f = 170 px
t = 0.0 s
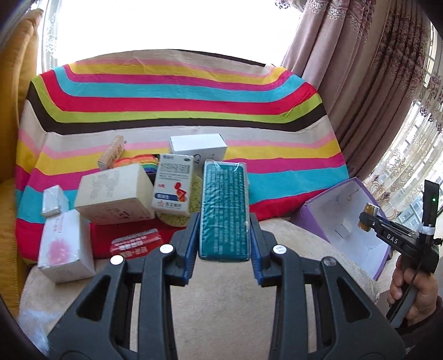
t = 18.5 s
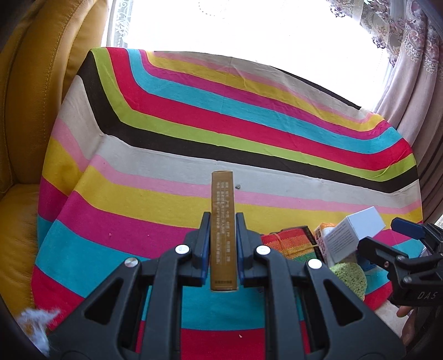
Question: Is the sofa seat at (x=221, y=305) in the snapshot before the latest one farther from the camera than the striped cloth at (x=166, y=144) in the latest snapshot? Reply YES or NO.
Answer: NO

